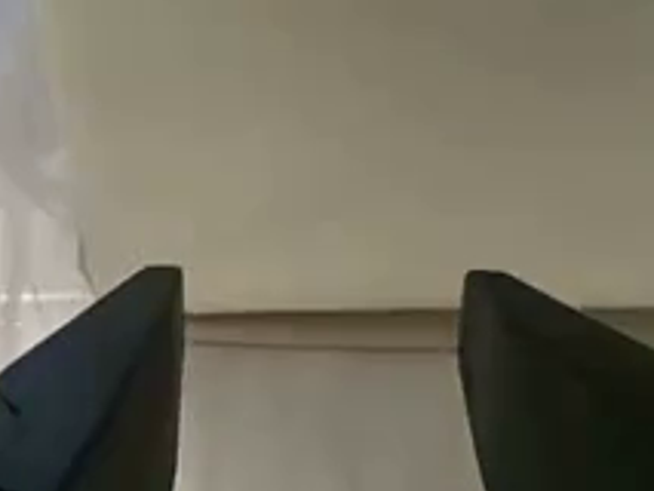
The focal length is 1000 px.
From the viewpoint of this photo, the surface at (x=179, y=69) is 16.2 cm away.
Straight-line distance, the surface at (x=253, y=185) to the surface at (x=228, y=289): 4.1 cm.
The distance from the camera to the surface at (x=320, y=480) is 22.0 cm.
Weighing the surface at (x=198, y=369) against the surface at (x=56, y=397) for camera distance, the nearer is the surface at (x=56, y=397).
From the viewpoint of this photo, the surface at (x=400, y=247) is 20.9 cm away.
